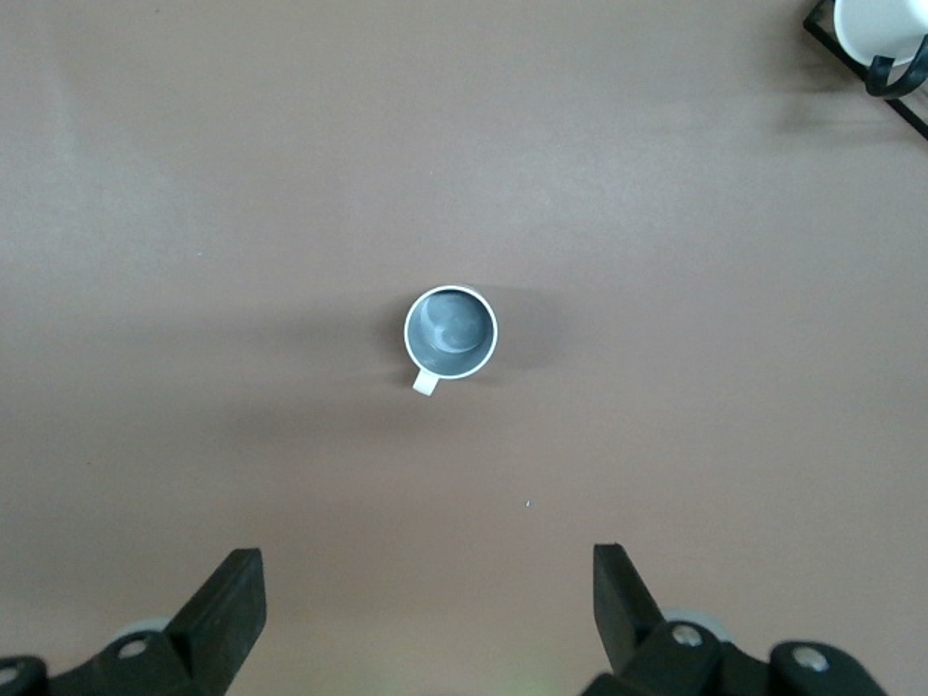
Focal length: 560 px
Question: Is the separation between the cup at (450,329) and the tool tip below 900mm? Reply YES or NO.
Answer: YES.

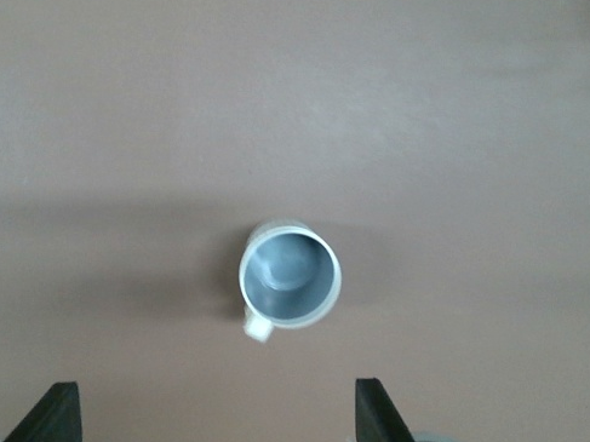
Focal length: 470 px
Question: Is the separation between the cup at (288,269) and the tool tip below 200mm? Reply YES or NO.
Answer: NO.

